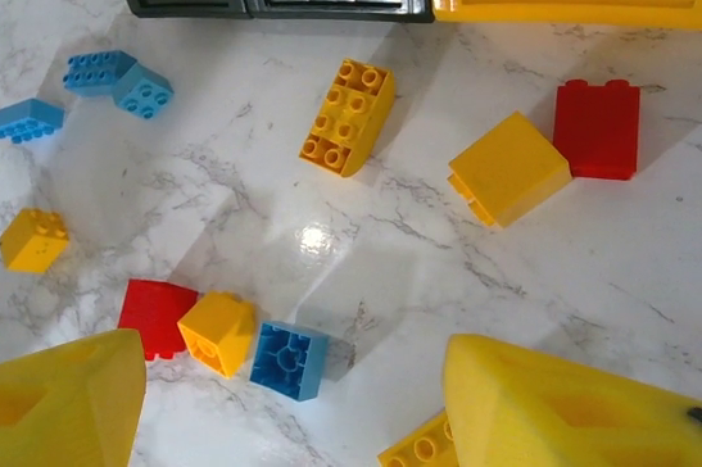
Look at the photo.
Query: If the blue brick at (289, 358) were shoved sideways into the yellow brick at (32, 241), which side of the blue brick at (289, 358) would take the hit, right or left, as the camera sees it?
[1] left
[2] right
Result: 1
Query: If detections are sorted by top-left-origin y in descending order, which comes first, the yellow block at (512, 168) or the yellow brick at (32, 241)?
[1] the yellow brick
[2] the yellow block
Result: 1
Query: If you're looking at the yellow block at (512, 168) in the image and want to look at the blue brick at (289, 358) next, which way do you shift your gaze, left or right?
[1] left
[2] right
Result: 1
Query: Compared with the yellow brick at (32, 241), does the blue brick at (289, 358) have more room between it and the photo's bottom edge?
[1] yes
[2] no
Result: 2
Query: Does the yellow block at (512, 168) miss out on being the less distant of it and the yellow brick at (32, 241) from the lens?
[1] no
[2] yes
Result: 1
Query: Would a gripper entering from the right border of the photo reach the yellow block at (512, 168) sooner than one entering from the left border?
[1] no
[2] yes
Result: 2
